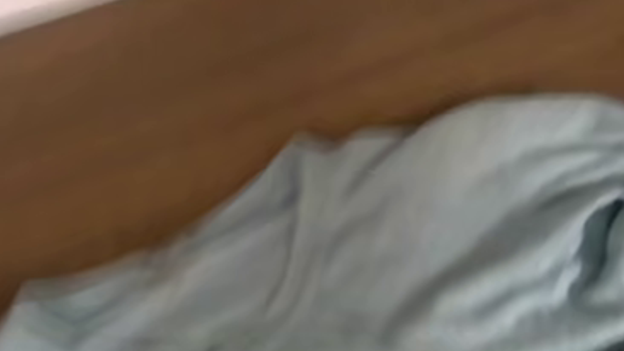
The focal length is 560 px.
camera-nearest of the spot at (242, 297) and the spot at (335, 43): the spot at (242, 297)
the spot at (113, 108) distance to camera: 34.3 centimetres
the spot at (123, 97) observed depth: 34.5 centimetres
the spot at (101, 310) range from camera: 29.1 centimetres
Distance (the spot at (219, 89), the spot at (242, 297)): 13.3 centimetres
